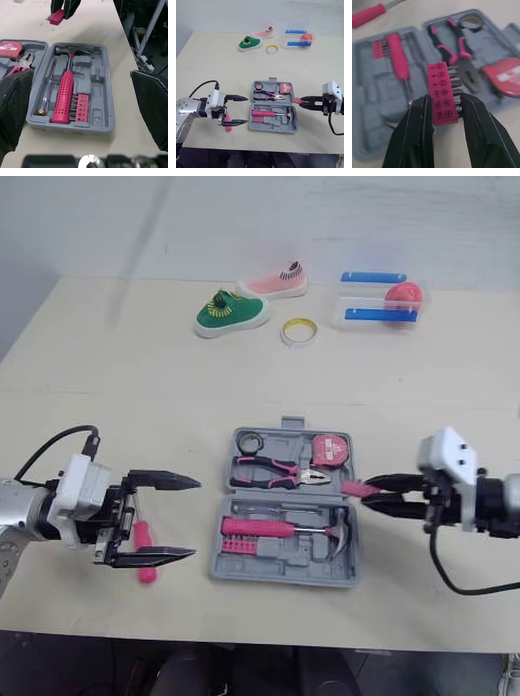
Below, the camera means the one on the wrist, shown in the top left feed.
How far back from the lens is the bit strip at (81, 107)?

The camera sees the bit strip at (81, 107) at a depth of 19.9 centimeters.

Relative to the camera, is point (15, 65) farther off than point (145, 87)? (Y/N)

Y.

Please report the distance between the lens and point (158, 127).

In camera coordinates, point (158, 127) has a depth of 7.2 centimeters.

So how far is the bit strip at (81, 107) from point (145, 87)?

The bit strip at (81, 107) and point (145, 87) sit about 12.6 centimeters from each other.

